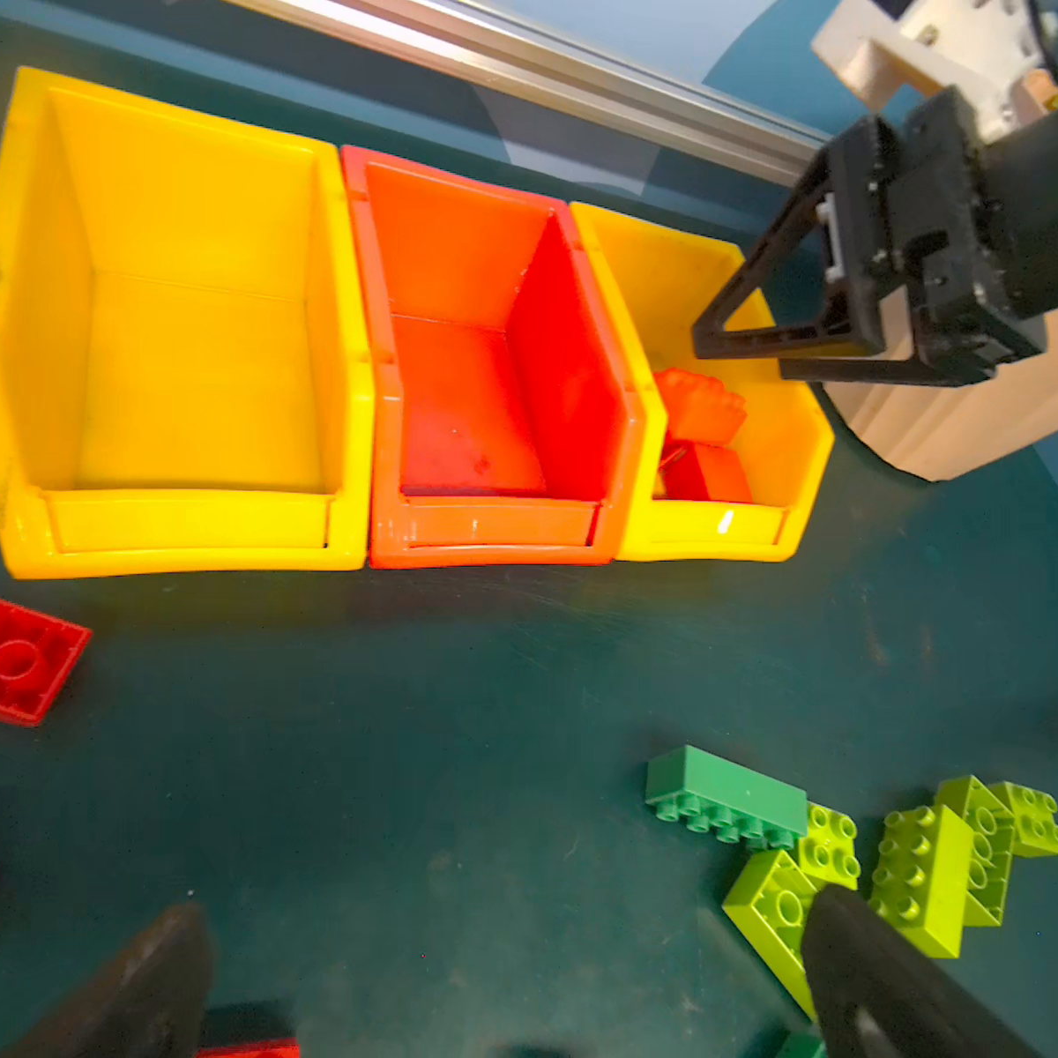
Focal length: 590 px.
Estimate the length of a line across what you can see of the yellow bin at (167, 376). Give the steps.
Real size ≈ 18.6 cm
Opposite edges: (157, 102), (171, 570)
Size in the image = sqrt((171 - 157)^2 + (570 - 102)^2) = 468 px
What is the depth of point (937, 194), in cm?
17.3
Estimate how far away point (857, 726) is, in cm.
32.8
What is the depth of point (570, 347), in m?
0.289
